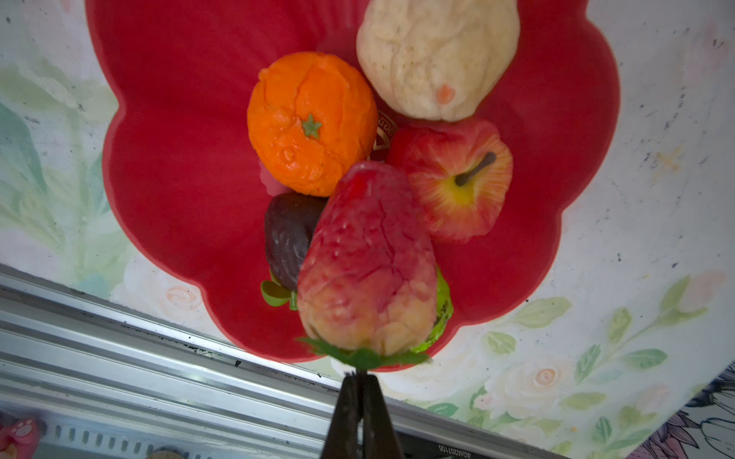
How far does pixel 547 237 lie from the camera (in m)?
0.16

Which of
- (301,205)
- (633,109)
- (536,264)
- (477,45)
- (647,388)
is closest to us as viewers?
(477,45)

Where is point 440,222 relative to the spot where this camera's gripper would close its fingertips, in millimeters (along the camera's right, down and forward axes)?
(40, -59, 30)

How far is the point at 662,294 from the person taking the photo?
0.794 ft

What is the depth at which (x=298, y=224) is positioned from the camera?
13.3cm

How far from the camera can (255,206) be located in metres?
0.17

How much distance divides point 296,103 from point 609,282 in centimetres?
29.4

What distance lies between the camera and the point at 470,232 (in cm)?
12.7

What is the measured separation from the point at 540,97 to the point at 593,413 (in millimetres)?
340

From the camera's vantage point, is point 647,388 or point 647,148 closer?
point 647,148

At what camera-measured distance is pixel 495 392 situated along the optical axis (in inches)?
10.46

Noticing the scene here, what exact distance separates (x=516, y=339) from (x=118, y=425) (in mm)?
376

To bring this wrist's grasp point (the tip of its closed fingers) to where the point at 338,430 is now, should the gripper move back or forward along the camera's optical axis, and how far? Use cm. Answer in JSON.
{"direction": "back", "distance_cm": 2.8}

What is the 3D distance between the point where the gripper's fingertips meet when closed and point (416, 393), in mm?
196

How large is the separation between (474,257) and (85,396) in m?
0.34

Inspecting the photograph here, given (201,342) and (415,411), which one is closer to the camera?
(201,342)

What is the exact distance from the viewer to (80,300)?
0.20 metres

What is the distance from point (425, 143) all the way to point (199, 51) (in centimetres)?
12.0

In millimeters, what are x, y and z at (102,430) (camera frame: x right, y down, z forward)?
(-235, 160, 233)

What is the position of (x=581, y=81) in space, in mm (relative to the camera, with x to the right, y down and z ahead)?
(113, -77, 131)

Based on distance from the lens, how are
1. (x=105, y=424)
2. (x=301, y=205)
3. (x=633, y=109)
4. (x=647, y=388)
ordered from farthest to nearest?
(x=647, y=388) > (x=105, y=424) > (x=633, y=109) > (x=301, y=205)

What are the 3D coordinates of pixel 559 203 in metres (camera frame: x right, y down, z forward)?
(0.116, -0.021, 0.149)

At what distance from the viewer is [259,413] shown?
24.9 centimetres

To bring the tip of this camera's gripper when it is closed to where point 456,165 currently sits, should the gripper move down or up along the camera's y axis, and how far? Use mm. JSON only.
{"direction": "up", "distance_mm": 84}

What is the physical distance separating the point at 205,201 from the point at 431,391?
0.835 ft

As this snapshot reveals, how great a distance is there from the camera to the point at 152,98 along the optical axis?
12.1 cm

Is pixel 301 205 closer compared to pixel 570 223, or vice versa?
pixel 301 205
